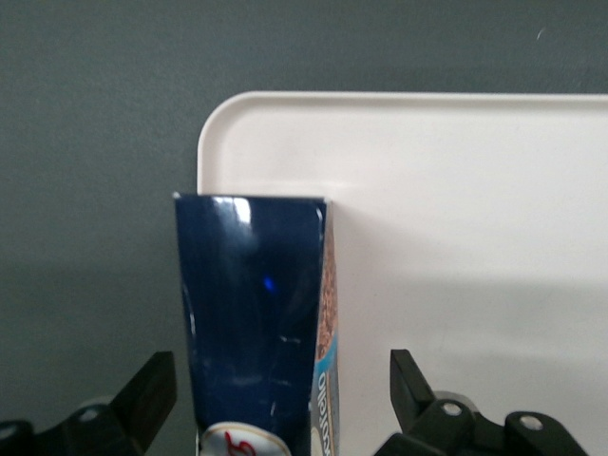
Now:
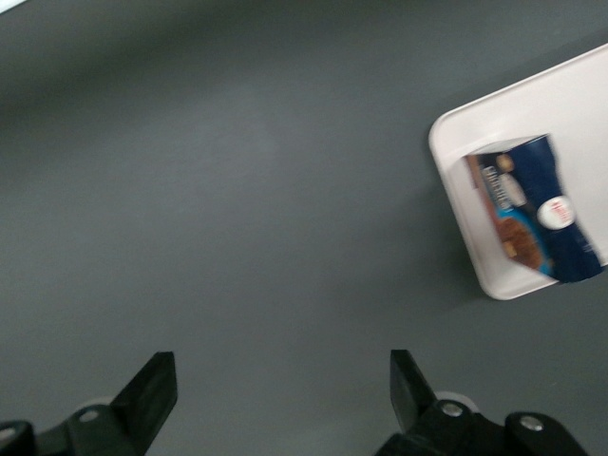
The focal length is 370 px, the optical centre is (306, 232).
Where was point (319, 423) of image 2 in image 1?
out of view
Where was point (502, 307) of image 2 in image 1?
hidden
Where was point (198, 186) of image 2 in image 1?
hidden
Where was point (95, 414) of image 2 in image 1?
on the gripper
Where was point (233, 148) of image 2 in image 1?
hidden
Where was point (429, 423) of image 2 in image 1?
on the gripper
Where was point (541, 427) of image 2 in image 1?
on the gripper
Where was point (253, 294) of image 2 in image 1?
hidden
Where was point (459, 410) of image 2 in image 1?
on the gripper
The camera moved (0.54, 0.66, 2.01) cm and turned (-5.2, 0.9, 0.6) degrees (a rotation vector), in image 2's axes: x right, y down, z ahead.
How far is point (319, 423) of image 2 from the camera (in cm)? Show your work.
In image 1: out of view, so can't triangulate
Depth by eye ≈ 53.2 cm
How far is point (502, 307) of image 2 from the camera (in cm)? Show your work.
In image 1: hidden, so can't triangulate
Depth by eye ≈ 48.2 cm
